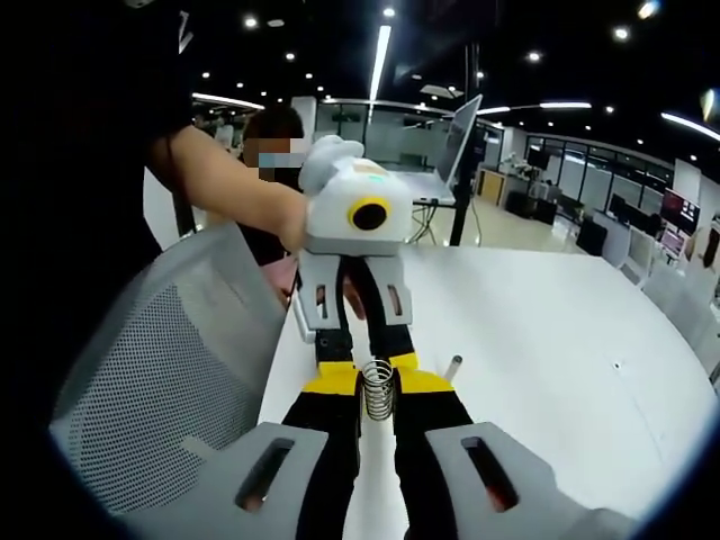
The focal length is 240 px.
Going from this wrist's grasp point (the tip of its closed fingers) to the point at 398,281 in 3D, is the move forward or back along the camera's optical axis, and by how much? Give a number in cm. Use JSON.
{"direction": "forward", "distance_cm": 5.9}

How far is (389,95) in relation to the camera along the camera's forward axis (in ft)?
15.176

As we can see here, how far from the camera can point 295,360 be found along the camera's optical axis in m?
0.285

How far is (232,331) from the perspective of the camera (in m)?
0.251

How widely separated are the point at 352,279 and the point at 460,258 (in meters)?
0.463

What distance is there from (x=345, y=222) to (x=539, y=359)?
14.18 inches

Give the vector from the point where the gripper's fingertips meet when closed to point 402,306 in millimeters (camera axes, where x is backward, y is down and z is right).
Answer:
(-49, -32, 20)

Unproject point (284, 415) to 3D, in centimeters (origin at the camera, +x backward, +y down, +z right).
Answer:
(-21.2, 16.4, -9.4)

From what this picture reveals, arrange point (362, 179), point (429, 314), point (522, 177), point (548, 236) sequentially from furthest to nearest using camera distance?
point (522, 177) → point (548, 236) → point (429, 314) → point (362, 179)

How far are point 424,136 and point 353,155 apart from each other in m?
5.741

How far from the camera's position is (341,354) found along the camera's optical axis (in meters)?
0.142

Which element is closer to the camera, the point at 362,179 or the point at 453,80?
the point at 362,179

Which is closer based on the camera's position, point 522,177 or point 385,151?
point 522,177

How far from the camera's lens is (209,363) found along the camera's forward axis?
201 mm

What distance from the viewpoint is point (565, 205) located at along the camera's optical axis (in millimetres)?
3824

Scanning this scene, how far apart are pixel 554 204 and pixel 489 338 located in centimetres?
535.2

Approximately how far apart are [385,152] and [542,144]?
411.9cm

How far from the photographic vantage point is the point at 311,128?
198.13 inches

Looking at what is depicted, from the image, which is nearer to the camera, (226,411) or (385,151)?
(226,411)

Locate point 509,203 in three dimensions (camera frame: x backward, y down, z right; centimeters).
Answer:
(-441.2, -136.6, 301.0)

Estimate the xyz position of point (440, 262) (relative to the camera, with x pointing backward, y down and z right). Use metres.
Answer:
(-0.558, -0.008, 0.170)

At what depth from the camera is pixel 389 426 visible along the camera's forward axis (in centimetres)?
21.3

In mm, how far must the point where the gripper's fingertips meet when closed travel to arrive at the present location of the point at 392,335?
38

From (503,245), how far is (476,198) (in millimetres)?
2650

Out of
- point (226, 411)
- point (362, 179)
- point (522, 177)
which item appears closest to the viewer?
point (362, 179)

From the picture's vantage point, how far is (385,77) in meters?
3.868

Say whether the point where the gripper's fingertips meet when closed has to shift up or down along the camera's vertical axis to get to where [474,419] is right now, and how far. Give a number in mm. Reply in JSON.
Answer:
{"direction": "down", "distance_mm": 115}
